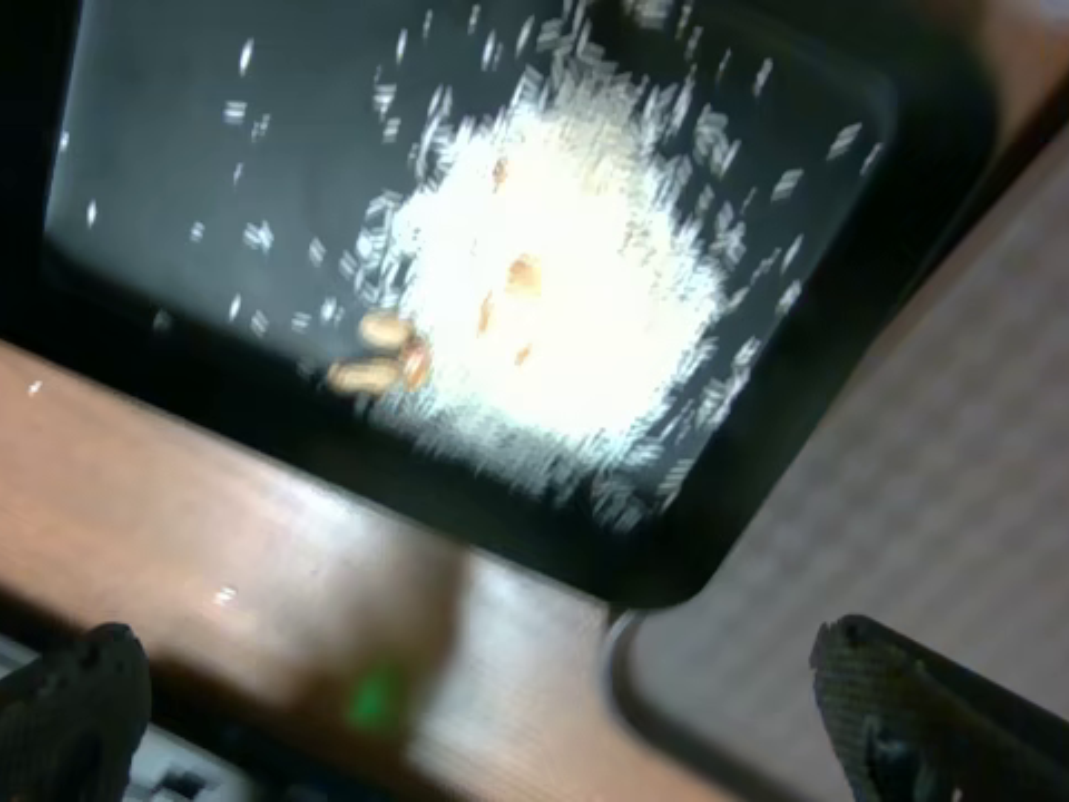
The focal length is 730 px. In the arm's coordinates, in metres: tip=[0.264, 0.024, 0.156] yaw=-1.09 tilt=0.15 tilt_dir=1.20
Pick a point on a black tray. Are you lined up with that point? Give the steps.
Black tray: pixel (105, 292)
Where the gripper would land: (521, 342)
Error right in the image ≈ -0.153 m
Error up in the image ≈ 0.012 m
Image right, in the arm's axes = (cos(yaw), sin(yaw)) = (cos(-1.09), sin(-1.09)) = (0.462, -0.887)
Image up, in the arm's axes = (-sin(yaw), cos(yaw)) = (0.887, 0.462)
Move = error right * image right + error up * image up = -0.153 * (0.462, -0.887) + 0.012 * (0.887, 0.462) = (-0.060, 0.141) m
Target = tip + move = (0.264, 0.024) + (-0.060, 0.141) = (0.204, 0.165) m
Length of the move = sqrt((-0.060)^2 + 0.141^2) = 0.153 m
Lined up (within 0.02 m)? 0.153 >= 0.02, so no
